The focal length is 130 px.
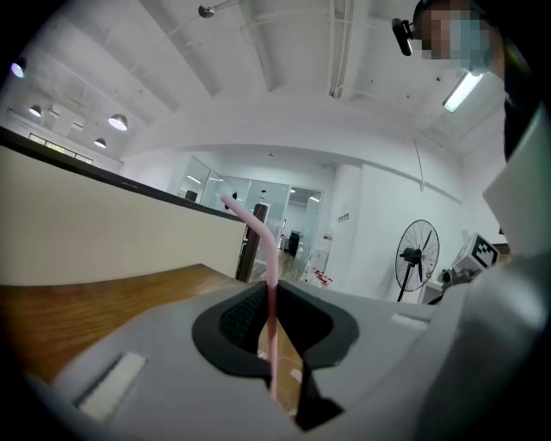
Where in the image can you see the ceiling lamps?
(118, 121)

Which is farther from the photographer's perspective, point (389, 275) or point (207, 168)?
point (207, 168)

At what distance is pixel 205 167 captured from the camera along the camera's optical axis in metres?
3.651

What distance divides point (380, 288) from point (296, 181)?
3180 mm

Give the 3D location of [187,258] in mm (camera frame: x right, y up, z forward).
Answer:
(-390, -180, 507)

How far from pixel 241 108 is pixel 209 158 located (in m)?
2.039

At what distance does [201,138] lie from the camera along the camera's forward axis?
2.090m

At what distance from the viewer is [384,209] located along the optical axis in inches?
55.42

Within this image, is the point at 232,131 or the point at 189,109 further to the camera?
the point at 189,109

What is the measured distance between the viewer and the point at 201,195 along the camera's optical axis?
3.764 metres

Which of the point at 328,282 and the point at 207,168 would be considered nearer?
the point at 328,282

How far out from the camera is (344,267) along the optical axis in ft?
4.956

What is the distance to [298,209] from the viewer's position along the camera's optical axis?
4.305m

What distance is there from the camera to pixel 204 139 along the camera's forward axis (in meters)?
2.059

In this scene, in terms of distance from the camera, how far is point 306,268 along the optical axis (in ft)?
10.090

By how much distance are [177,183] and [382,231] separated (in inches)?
160.78

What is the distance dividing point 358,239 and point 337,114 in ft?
6.525

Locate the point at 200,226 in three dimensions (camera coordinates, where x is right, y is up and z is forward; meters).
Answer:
(-0.353, -0.034, 0.571)
